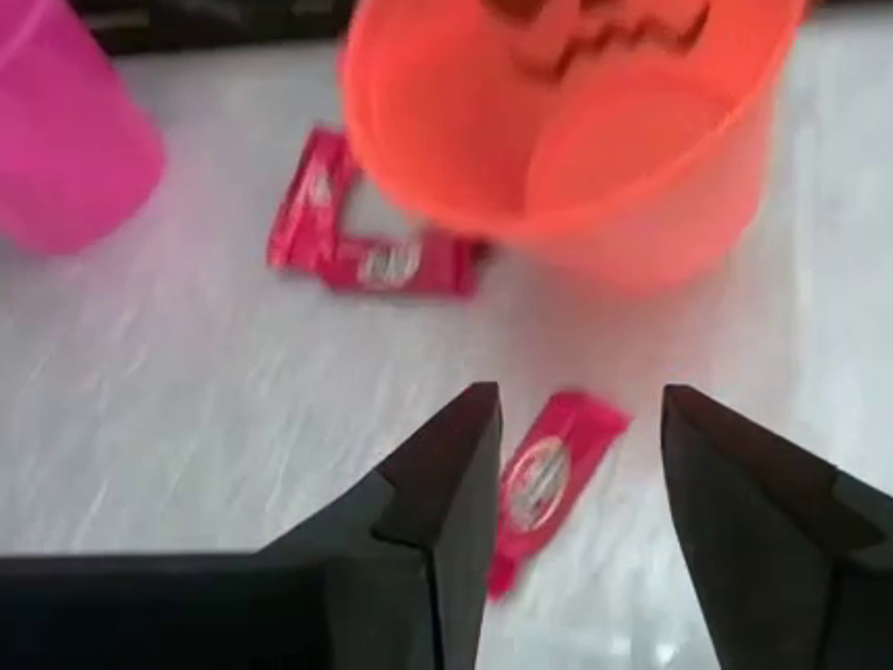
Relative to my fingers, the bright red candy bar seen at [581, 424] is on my right.
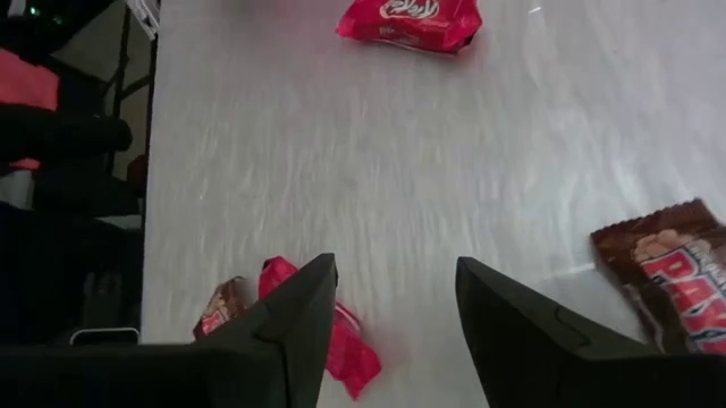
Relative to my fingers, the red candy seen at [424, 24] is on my right.
